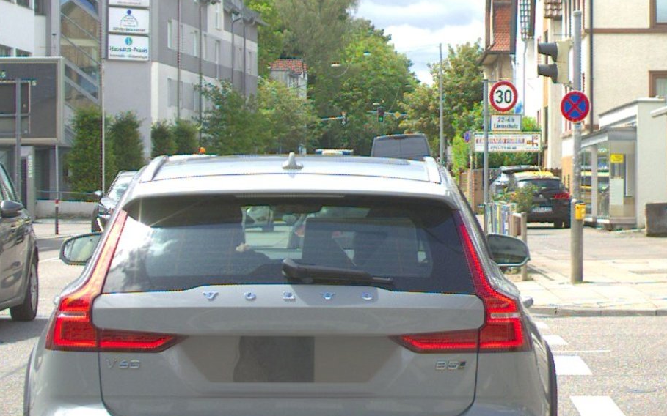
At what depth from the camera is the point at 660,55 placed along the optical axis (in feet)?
247

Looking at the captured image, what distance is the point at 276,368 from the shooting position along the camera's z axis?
7.95 m

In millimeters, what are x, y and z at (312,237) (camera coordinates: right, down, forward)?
(-75, 104, 8805)

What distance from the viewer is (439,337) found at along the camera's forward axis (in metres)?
7.88

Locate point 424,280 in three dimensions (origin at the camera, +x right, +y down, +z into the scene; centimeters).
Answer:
(35, 27, 958)

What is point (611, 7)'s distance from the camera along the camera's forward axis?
75.5m

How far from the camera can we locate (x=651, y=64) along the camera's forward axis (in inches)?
2967

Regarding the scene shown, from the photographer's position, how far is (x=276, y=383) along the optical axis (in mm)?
7892

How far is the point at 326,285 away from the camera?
9.75m

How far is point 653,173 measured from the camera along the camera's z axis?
63.7 m

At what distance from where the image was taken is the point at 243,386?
26.1 ft
